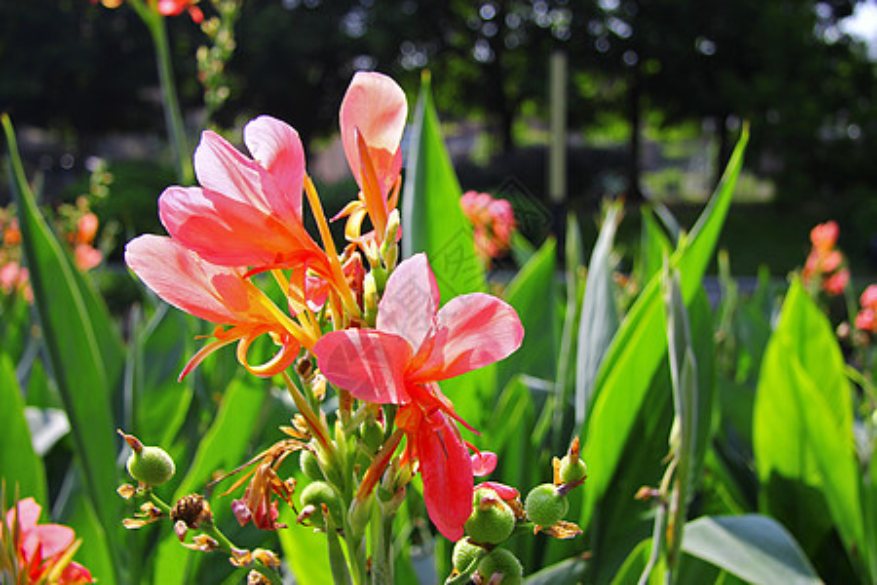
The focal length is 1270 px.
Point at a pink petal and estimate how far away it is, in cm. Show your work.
Position in the image: (227, 227)
Edge pixels: (158, 207), (308, 244)
Apparent size = √((308 − 158)² + (244 − 207)²) = 154 px
Actual size ≈ 6.3 cm
Depth = focal length × actual size ÷ apparent size = 1270 × 6.3 ÷ 154 = 52.0 cm
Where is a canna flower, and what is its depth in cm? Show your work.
Position in the image: (418, 373)
Edge pixels: (410, 258), (447, 537)
Apparent size = √((447 − 410)² + (537 − 258)²) = 281 px
Actual size ≈ 11.0 cm
Depth = focal length × actual size ÷ apparent size = 1270 × 11.0 ÷ 281 = 49.7 cm
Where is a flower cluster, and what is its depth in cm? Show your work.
Position in the image: (332, 314)
Edge pixels: (246, 127), (449, 537)
Apparent size = √((449 − 246)² + (537 − 127)²) = 458 px
Actual size ≈ 19.1 cm
Depth = focal length × actual size ÷ apparent size = 1270 × 19.1 ÷ 458 = 53.0 cm
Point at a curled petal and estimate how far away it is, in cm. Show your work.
Position in the image: (445, 474)
Edge pixels: (435, 412), (455, 541)
Apparent size = √((455 − 435)² + (541 − 412)²) = 131 px
Actual size ≈ 5.3 cm
Depth = focal length × actual size ÷ apparent size = 1270 × 5.3 ÷ 131 = 51.4 cm
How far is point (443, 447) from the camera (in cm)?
51.7
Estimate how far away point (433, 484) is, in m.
0.512
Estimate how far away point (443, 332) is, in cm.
49.5
